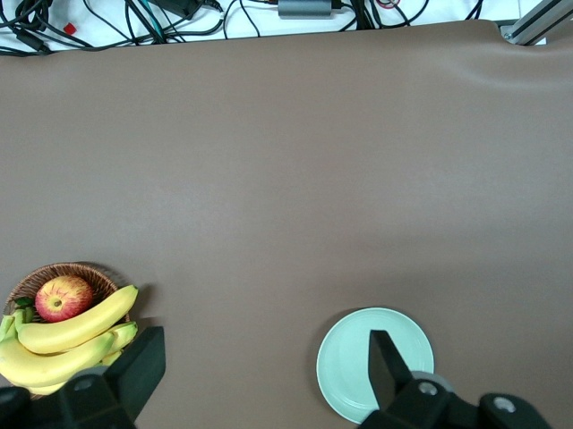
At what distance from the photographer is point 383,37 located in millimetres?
620

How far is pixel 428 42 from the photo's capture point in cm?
62.1

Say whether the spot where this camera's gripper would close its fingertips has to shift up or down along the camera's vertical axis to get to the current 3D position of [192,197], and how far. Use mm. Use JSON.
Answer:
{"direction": "up", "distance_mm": 98}

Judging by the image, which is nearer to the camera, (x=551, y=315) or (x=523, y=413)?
(x=523, y=413)

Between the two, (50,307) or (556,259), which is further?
(556,259)

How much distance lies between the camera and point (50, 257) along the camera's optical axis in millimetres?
594

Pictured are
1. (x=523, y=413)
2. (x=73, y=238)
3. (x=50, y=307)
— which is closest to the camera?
(x=523, y=413)

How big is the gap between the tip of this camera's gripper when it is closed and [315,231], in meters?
0.448

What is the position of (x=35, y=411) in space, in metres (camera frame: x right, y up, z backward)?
(-0.073, -0.055, -0.099)

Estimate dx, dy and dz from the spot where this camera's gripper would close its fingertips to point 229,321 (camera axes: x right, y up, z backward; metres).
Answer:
(-0.093, -0.116, -0.435)

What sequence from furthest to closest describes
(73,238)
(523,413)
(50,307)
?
(73,238) > (50,307) > (523,413)

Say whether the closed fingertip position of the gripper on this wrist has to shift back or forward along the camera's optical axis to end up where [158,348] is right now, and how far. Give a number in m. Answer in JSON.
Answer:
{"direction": "back", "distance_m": 0.020}

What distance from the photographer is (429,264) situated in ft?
2.001

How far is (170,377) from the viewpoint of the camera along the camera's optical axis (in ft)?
1.950

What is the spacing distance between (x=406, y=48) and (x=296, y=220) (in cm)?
36.7

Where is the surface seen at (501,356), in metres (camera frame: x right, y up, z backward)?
(0.376, -0.244, -0.608)

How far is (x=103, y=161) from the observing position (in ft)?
1.970

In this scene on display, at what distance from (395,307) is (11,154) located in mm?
720

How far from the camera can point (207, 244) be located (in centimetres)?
60.2

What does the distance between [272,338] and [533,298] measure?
46.8 centimetres

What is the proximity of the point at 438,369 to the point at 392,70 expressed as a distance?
21.16 inches

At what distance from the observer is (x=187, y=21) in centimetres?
61.5

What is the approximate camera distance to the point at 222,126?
1.993 feet

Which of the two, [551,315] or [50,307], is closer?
[50,307]

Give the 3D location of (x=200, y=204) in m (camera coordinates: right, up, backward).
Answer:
(-0.153, 0.025, -0.603)

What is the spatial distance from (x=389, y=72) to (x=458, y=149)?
186mm

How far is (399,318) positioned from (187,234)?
393 millimetres
